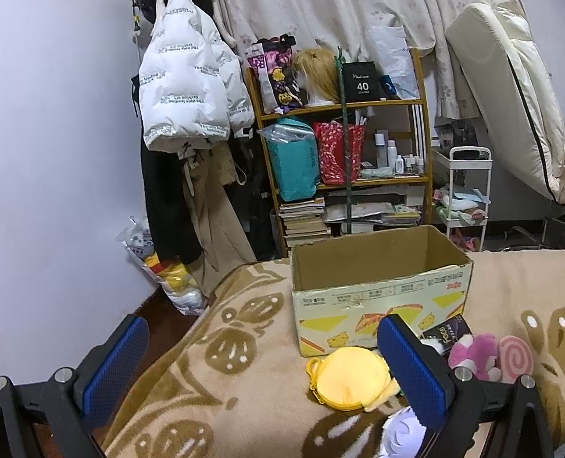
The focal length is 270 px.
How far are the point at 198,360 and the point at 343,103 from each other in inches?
37.64

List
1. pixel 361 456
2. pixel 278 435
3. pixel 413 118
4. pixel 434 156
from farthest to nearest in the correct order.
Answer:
1. pixel 413 118
2. pixel 434 156
3. pixel 278 435
4. pixel 361 456

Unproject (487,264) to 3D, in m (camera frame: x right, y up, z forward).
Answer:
(0.445, -0.070, 0.455)

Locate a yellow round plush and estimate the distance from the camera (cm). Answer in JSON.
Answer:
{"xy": [348, 380], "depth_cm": 25.9}

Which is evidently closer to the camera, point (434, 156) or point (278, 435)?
point (278, 435)

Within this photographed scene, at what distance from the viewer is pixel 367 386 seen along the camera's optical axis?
24.3 cm

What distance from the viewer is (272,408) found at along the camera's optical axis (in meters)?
0.28

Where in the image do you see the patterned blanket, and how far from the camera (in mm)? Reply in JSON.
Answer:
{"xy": [223, 448], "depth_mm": 233}

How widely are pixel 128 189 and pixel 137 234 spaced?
230 millimetres

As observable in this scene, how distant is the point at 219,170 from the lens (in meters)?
1.08

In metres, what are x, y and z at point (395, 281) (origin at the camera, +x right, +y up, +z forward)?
(0.135, -0.061, 0.296)

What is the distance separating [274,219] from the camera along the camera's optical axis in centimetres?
121.0

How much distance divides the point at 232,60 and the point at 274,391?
1.03 meters

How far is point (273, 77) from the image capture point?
92.6 centimetres

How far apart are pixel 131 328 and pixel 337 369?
260 millimetres

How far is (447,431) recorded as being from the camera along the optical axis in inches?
1.66

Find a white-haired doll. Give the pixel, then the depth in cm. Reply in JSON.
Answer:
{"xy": [401, 444], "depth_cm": 17.7}

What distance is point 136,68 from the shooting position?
41.99 inches

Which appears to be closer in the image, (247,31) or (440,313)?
(440,313)

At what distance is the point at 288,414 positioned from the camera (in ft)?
0.88
